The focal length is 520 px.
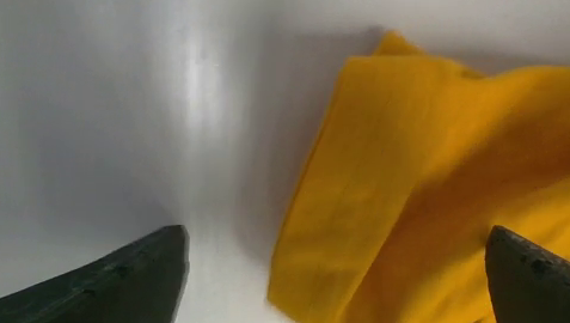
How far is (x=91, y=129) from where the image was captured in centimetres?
14.5

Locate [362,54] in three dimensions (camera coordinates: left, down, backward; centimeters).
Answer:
(-2.5, -3.5, -16.7)

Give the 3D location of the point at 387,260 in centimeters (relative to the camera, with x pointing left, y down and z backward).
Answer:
(-3.3, 3.1, -16.4)

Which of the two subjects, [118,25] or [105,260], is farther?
[118,25]

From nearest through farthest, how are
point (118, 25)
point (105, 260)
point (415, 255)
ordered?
point (105, 260) < point (118, 25) < point (415, 255)

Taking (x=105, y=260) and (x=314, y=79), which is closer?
(x=105, y=260)

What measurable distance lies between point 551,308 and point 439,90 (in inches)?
2.77

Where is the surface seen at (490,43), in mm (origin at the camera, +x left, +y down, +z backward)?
(-75, -43, -184)

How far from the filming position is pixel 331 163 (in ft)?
0.510

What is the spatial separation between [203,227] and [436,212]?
0.246 ft

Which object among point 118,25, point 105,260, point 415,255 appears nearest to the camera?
point 105,260

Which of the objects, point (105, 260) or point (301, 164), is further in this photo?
point (301, 164)

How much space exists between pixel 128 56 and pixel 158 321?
7.0 cm

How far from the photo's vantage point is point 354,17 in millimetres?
162

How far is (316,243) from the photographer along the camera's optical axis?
157 mm

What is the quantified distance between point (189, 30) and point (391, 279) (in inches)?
3.75

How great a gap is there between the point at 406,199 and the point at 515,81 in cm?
5.5

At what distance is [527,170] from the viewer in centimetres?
17.2

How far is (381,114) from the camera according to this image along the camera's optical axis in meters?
0.150

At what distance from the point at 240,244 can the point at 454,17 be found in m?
0.106

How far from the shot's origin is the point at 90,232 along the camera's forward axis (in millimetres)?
153

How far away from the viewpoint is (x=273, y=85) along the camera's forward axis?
0.160m

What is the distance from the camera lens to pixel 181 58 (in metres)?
0.147
